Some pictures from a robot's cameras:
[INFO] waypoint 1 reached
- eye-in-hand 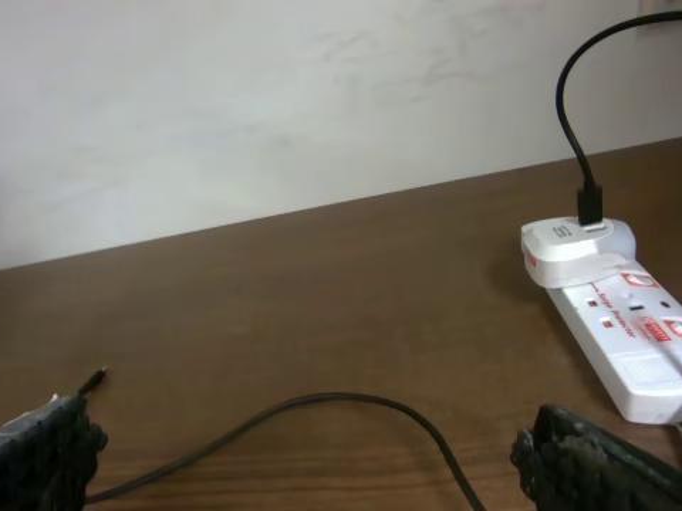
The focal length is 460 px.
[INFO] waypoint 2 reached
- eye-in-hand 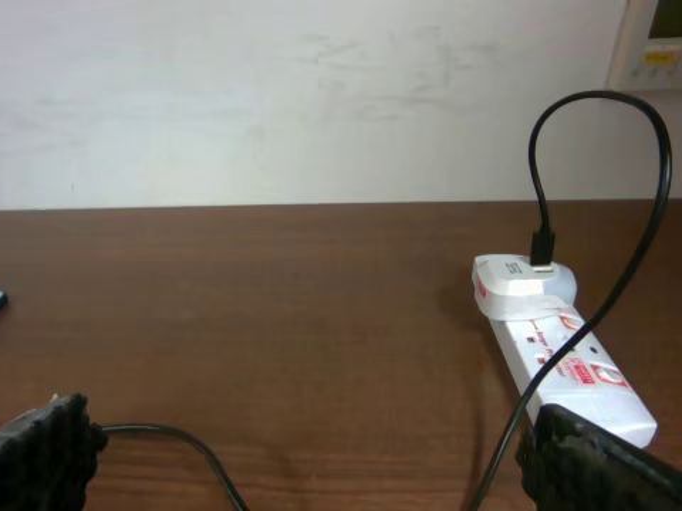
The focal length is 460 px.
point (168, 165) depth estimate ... 60.1 cm.
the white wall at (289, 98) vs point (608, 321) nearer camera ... Point (608, 321).
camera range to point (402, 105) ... 56.9 cm.
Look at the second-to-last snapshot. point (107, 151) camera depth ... 59.7 cm.
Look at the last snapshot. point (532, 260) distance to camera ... 37.1 cm.
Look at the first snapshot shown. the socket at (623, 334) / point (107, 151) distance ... 60.4 cm.
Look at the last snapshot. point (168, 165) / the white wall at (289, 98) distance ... 18.6 cm.
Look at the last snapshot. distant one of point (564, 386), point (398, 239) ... Point (398, 239).
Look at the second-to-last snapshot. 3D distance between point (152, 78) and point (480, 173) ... 43.3 cm.
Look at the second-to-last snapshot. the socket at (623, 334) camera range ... 29.5 cm.
